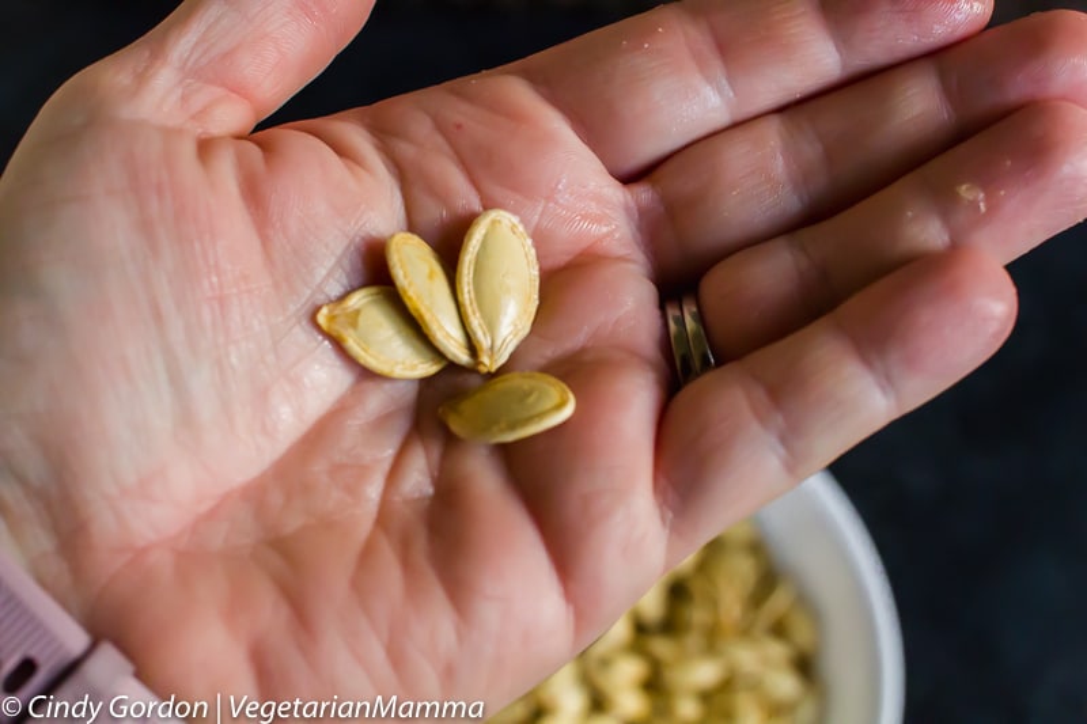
[request] how big is the pumpkin seed near x=497, y=285 lengthwise
[reply] 2.0 cm
[request] Teleop here, how wide is the pumpkin seed near x=497, y=285 so I can set the jaws?
[reply] 1.0 cm
[request] Give me the range from the camera to the silver ring near x=688, y=338.
[A] 19.3 cm [B] 4.4 cm [C] 11.8 cm [D] 7.2 cm
[reply] A
[request] Need depth of the pumpkin seed near x=497, y=285 from the camera.
[A] 12.2 cm [B] 47.7 cm [C] 30.3 cm [D] 19.2 cm
[reply] D
